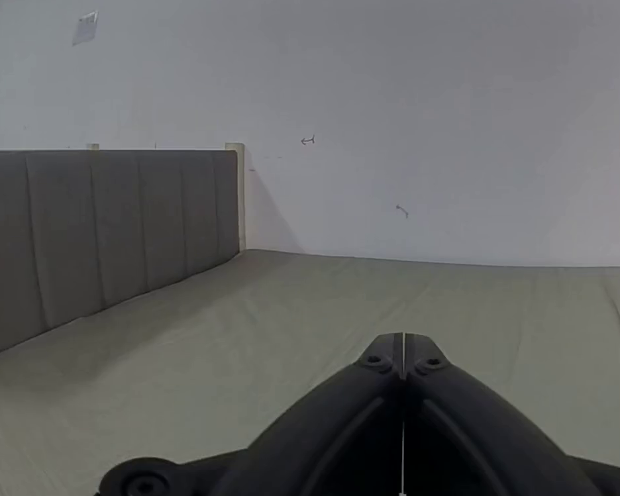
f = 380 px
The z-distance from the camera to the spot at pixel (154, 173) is 951mm.
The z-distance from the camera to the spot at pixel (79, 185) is 735mm.
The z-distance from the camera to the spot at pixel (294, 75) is 1225mm.
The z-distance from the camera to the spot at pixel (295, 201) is 1326mm.
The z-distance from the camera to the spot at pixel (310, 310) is 849mm.
